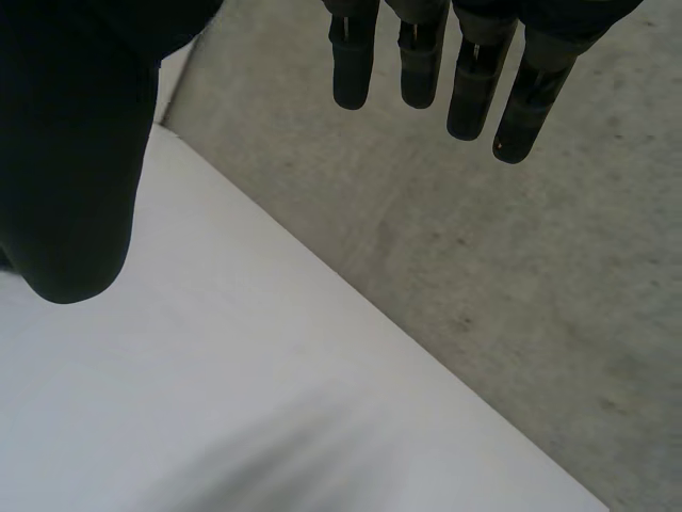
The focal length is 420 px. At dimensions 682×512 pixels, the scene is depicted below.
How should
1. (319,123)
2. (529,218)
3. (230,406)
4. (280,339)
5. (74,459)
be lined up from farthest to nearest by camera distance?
(319,123) > (529,218) > (280,339) > (230,406) > (74,459)

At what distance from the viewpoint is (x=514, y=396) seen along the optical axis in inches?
23.36

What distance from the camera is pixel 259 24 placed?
0.822 meters

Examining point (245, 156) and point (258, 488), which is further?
point (245, 156)

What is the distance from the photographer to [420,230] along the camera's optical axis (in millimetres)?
661

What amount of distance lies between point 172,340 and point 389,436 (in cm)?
22.4

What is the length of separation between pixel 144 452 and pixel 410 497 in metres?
0.219

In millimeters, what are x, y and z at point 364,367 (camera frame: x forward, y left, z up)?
(500, -33, -137)

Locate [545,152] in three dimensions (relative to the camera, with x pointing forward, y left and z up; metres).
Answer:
(0.570, -0.284, 0.137)

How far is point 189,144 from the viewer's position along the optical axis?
3.016ft

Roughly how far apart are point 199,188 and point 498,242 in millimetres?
494

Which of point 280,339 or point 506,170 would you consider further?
point 506,170

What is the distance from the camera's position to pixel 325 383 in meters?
0.427

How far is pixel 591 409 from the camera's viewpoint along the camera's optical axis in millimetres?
545

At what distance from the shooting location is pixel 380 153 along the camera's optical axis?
2.273 feet

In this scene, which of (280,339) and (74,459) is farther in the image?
(280,339)

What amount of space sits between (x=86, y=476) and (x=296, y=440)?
0.505 feet

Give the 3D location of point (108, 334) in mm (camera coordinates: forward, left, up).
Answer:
(326, 179, -64)

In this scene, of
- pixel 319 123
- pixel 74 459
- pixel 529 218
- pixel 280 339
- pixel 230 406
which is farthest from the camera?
pixel 319 123

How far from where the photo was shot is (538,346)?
1.895ft

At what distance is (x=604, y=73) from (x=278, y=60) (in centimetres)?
54.4

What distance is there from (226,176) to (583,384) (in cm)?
71.7

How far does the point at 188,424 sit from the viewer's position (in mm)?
294
